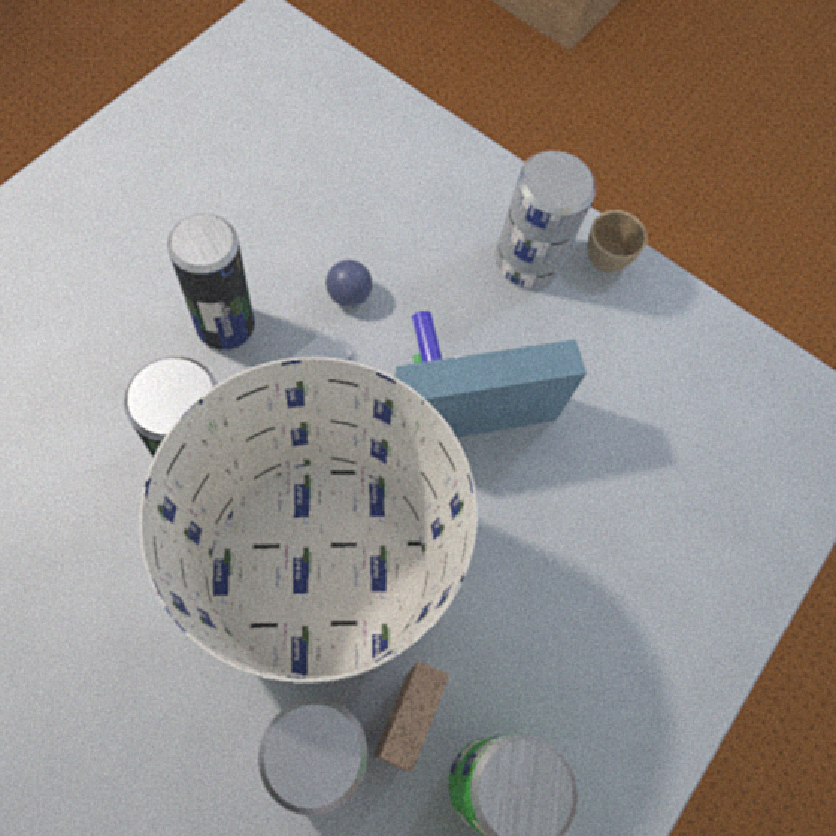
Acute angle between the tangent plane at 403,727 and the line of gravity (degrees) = 90
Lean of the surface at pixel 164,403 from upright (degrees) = 90
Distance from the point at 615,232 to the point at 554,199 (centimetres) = 15
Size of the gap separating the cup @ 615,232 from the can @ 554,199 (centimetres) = 2
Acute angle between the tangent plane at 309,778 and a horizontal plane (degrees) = 0
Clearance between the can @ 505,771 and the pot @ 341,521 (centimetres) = 8
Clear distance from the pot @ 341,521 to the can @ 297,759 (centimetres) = 1
